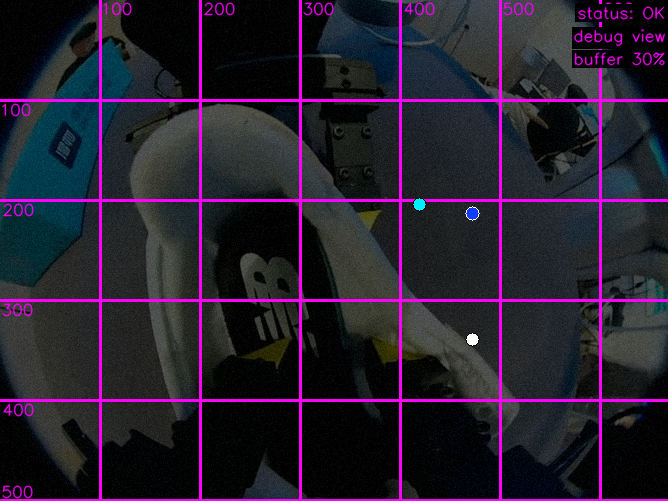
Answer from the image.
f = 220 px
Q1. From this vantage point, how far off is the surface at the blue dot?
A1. 173 millimeters

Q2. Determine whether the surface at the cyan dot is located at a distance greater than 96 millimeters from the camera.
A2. yep

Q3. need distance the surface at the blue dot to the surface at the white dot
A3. 113 millimeters

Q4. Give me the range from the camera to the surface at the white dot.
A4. 148 millimeters

